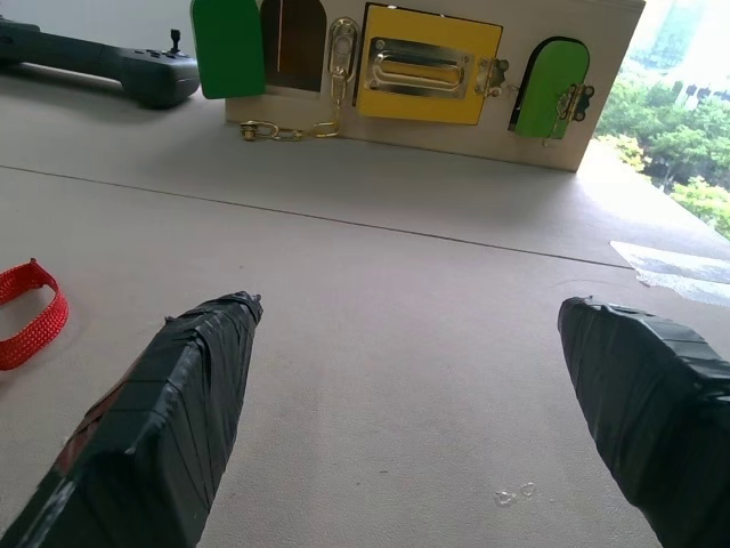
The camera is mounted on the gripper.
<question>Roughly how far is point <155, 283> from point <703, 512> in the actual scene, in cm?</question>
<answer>~17.2 centimetres</answer>
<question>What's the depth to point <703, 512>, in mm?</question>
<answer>~61 millimetres</answer>
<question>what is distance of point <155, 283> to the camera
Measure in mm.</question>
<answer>~175 millimetres</answer>
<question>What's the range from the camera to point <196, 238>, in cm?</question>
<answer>~20.8 centimetres</answer>
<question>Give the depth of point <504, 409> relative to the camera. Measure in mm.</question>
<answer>~145 millimetres</answer>
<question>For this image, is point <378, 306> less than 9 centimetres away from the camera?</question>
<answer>Nope</answer>
